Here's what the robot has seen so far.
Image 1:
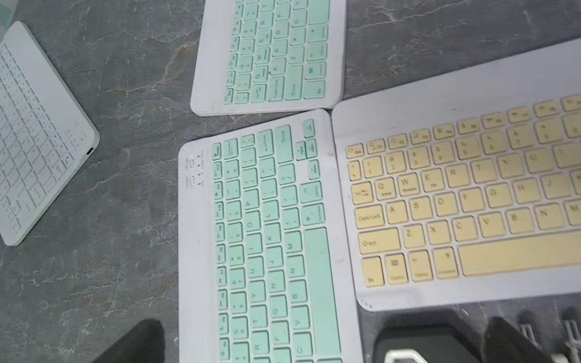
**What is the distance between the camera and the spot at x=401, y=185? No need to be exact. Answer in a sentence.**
From the viewpoint of this photo, the spot at x=401, y=185 is 24cm away.

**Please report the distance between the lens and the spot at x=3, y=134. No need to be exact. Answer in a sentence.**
The distance from the camera to the spot at x=3, y=134 is 43cm.

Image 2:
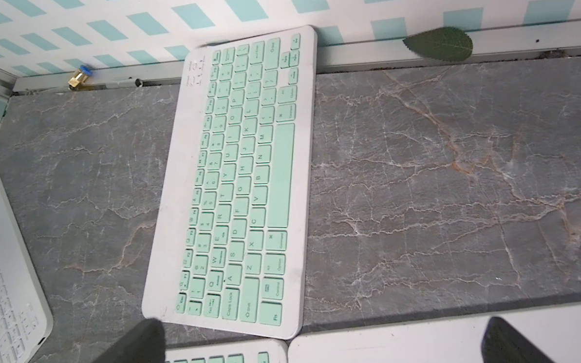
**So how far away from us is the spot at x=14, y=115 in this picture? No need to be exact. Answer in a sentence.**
Measured from the camera, the spot at x=14, y=115 is 49cm away.

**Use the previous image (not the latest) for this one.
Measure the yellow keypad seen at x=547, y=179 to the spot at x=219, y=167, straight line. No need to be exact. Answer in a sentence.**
The 3D distance between the yellow keypad seen at x=547, y=179 and the spot at x=219, y=167 comes to 25cm.

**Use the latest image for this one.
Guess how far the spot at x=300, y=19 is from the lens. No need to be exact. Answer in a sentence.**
The picture puts the spot at x=300, y=19 at a depth of 30cm.

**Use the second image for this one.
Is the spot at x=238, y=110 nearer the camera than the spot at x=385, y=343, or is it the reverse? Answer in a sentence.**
The spot at x=238, y=110 and the spot at x=385, y=343 differ in depth, and the closer of them is the spot at x=385, y=343.

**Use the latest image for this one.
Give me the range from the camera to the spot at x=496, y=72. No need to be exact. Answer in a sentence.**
The spot at x=496, y=72 appears at a camera distance of 22cm.

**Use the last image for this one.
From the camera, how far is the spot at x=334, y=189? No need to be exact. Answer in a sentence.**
The distance between the lens and the spot at x=334, y=189 is 26cm.

